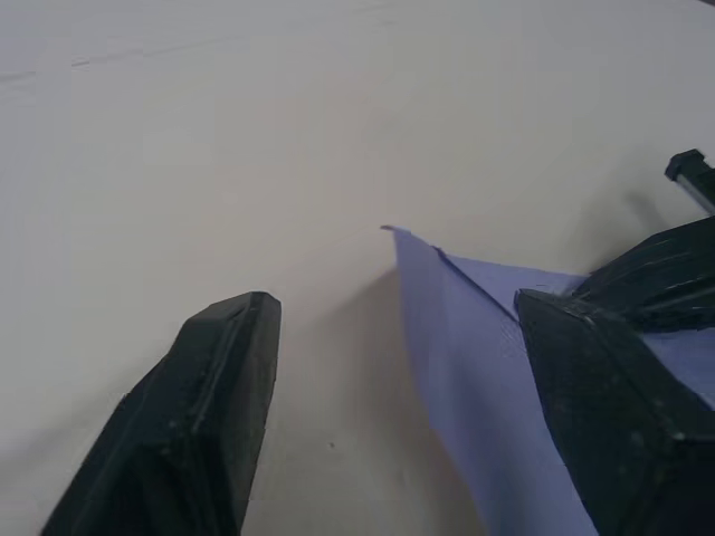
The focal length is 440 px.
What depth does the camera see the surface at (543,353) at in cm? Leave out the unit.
8.6
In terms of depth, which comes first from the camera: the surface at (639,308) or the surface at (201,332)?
surface at (201,332)
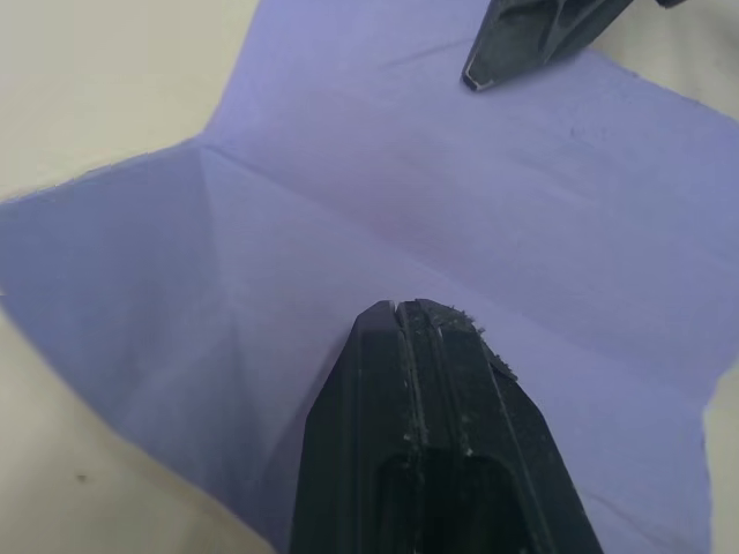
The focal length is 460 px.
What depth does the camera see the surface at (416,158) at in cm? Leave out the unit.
11.8
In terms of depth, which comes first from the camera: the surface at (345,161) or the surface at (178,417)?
surface at (178,417)
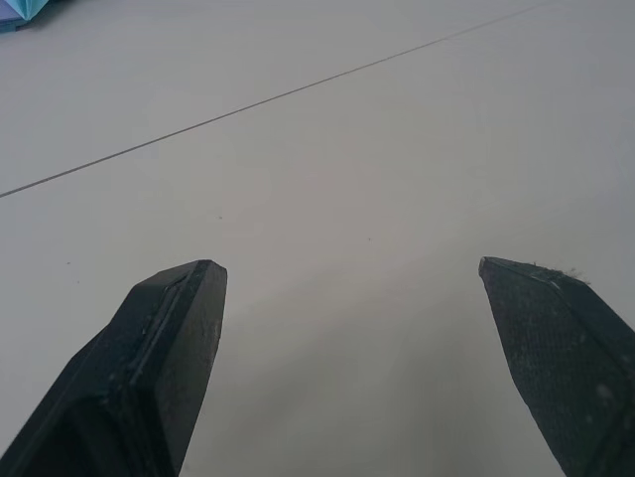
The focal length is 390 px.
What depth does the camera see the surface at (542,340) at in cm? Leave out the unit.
7.4
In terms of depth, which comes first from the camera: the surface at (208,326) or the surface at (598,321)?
surface at (598,321)
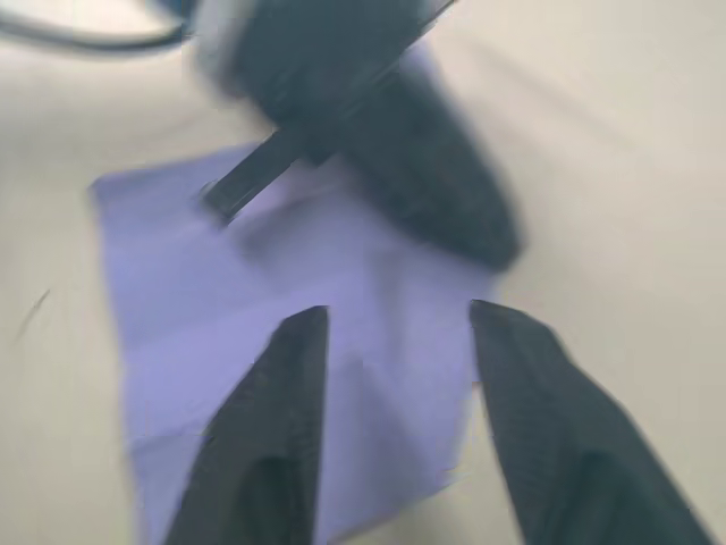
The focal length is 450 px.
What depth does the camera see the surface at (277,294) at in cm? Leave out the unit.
13.6
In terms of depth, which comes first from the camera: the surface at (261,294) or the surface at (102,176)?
surface at (261,294)
